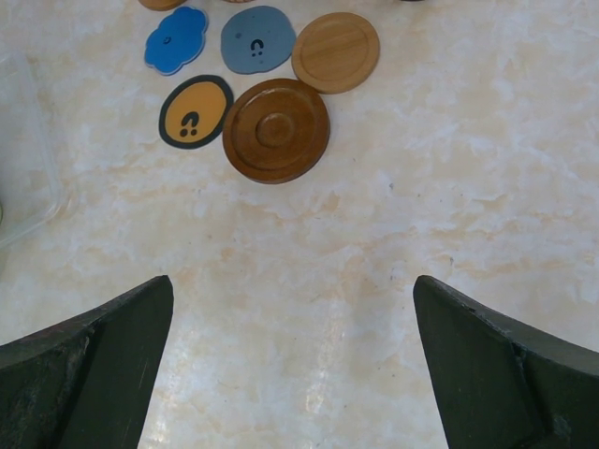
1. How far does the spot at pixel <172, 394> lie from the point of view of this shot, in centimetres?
37.7 centimetres.
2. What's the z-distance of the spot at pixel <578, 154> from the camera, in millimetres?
335 millimetres, roughly.
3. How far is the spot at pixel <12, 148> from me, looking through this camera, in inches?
About 19.6 inches.
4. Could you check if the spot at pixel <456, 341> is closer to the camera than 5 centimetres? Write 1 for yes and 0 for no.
0
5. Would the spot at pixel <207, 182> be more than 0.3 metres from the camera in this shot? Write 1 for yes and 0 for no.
1
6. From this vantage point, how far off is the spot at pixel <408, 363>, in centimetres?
33.2 centimetres.
